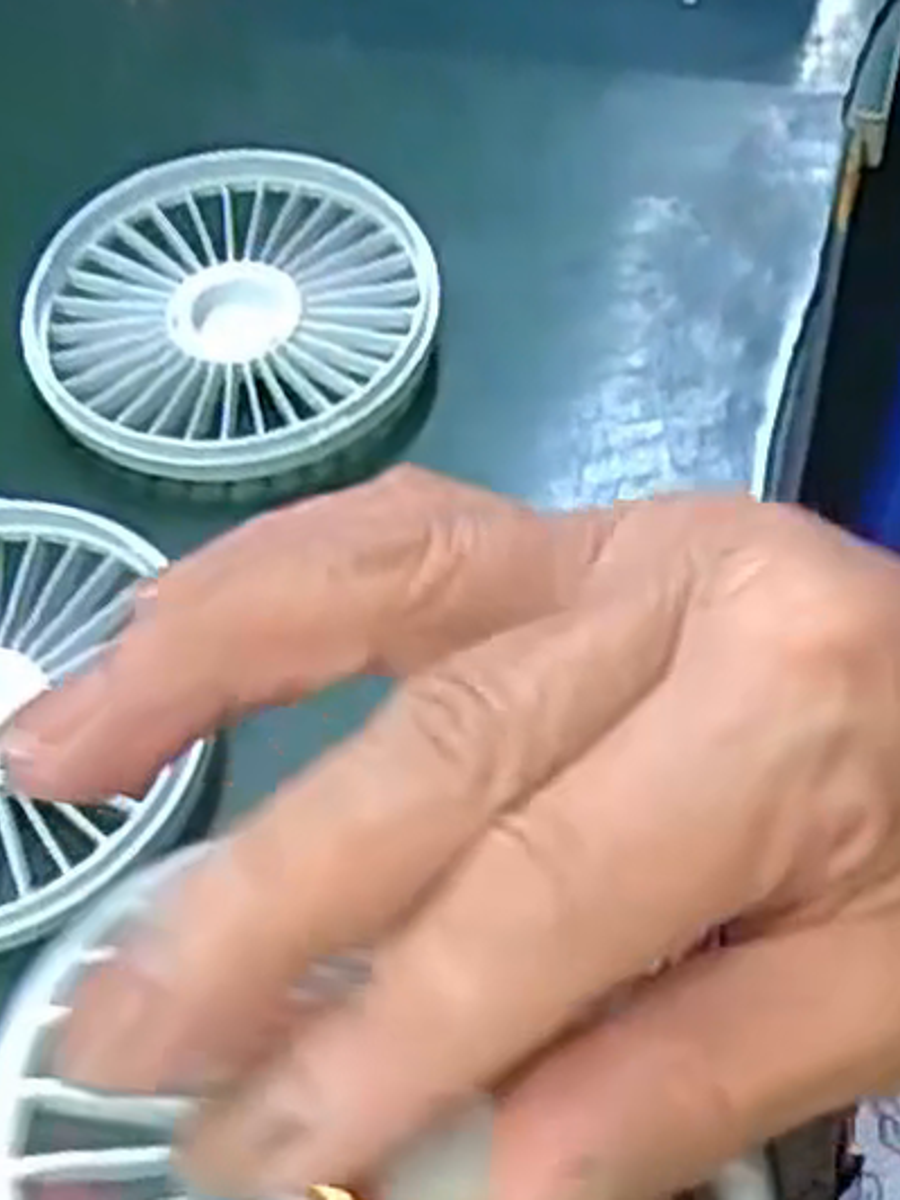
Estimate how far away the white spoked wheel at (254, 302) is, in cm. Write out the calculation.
Opposite edges: (19, 317), (440, 317)
Physical size ≈ 9.1 cm
Apparent size = 440 - 19 = 421 px
Focal length ≈ 1660 px
Distance from the camera = focal length · physical size / apparent size = 1660 · 9.1 / 421 = 35.9 cm
